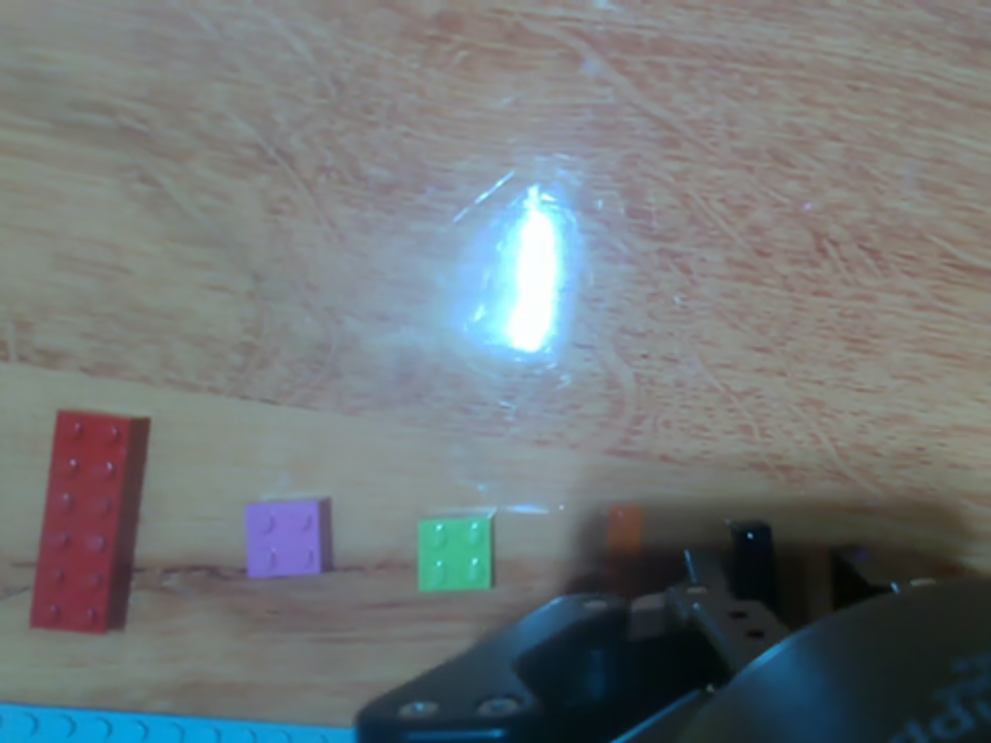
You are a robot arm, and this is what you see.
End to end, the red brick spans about 4.8 centimetres.
